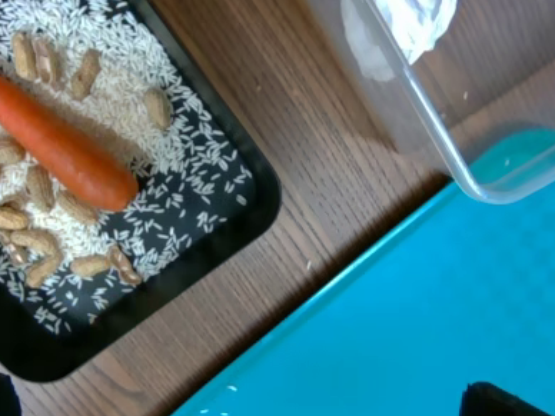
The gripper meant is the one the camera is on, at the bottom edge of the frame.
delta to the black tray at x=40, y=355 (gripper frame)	5 inches to the left; 5 inches down; 6 inches forward.
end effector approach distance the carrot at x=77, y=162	7 inches.
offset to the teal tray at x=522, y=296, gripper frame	7 inches to the right; 4 inches down; 7 inches forward.
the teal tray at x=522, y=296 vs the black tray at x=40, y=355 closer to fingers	The black tray.
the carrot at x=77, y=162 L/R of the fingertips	Left.
